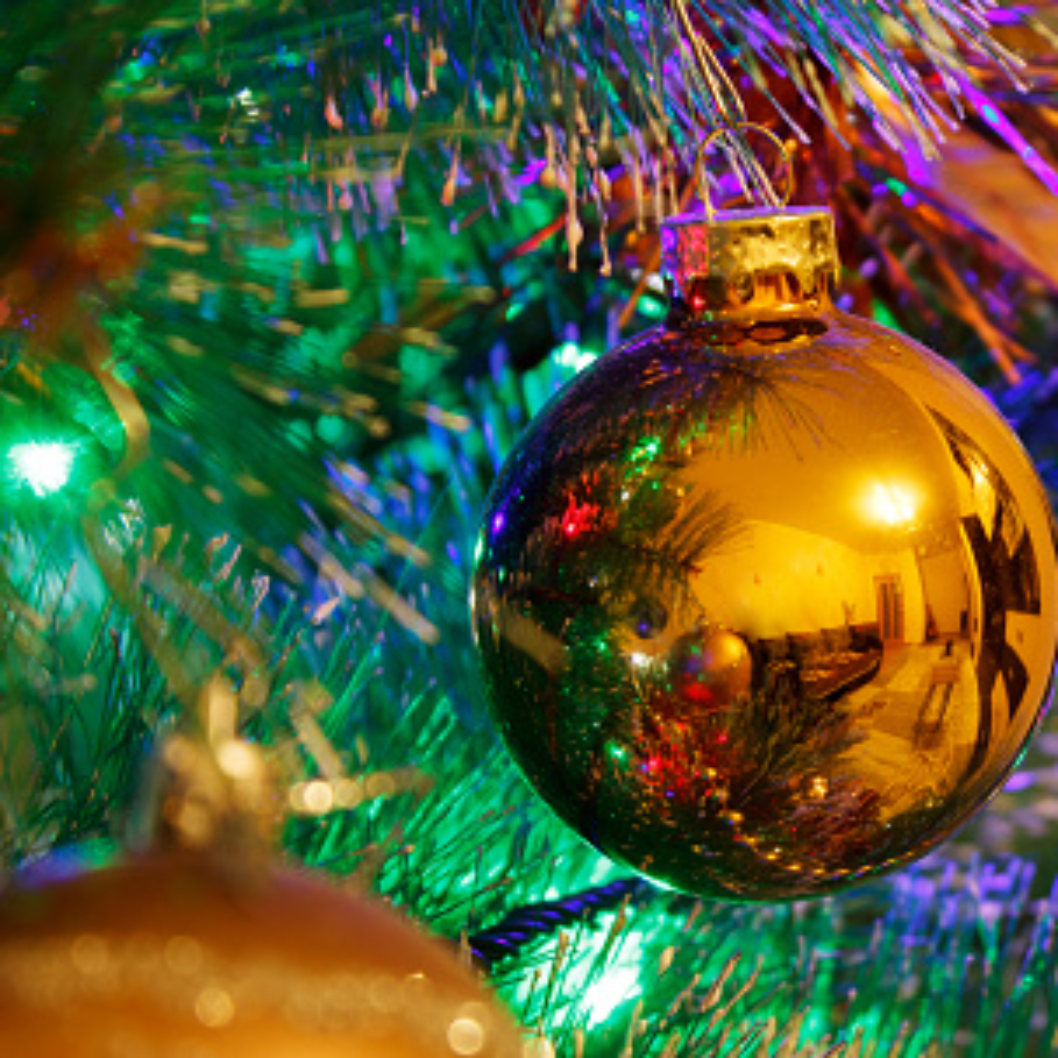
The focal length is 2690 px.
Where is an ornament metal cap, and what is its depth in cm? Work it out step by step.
Pixel: (748, 253)
Opposite edges: (661, 260), (836, 242)
Apparent span = √((836 - 661)² + (260 - 242)²) = 176 px
Physical span ≈ 1.8 cm
Depth = focal length · physical span / apparent span = 2690 · 1.8 / 176 = 27.5 cm
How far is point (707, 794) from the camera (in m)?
0.271
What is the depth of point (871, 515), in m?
0.266
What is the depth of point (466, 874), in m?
0.329
